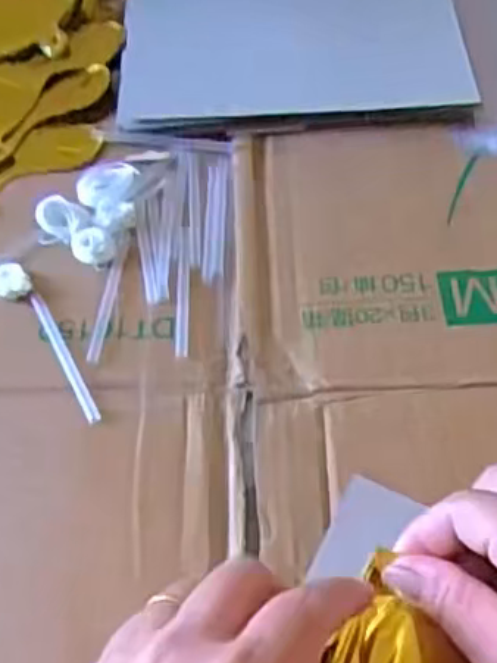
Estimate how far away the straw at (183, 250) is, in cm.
44.0
